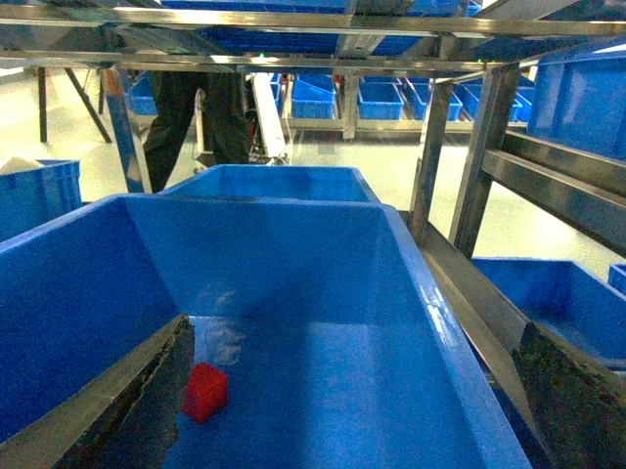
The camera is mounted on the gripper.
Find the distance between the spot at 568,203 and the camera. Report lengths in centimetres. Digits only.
54.7

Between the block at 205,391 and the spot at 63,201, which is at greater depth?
spot at 63,201

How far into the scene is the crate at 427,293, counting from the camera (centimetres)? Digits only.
27.2

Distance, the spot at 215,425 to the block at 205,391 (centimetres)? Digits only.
3.6

